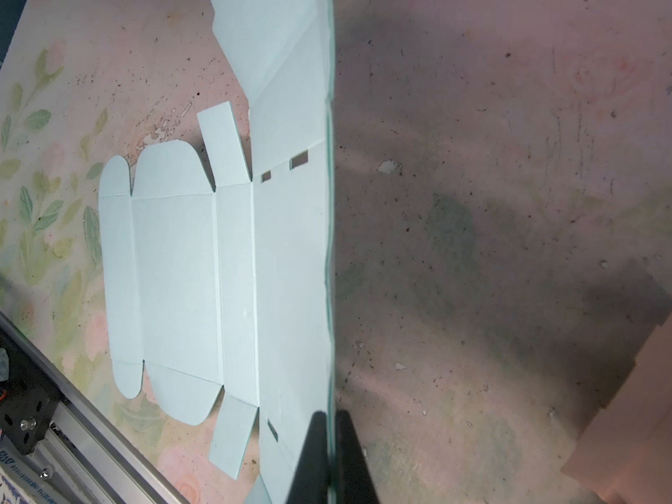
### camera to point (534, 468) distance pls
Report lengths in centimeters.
It's roughly 17.0 centimeters from the lens.

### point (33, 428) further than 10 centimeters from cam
yes

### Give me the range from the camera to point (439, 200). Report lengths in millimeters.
Depth: 207 millimeters.

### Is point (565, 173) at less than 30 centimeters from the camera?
yes

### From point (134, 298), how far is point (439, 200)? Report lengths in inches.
It comes to 11.1 inches.

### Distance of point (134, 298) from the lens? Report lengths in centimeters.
The camera is 26.5 centimeters from point (134, 298).

